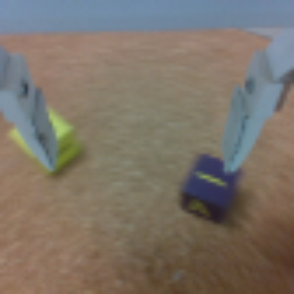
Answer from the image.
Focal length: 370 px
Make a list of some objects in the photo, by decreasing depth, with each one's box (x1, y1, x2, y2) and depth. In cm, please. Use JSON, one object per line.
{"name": "yellow block", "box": [7, 108, 80, 175], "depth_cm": 31.1}
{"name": "dark purple cube", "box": [182, 154, 242, 220], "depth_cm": 25.9}

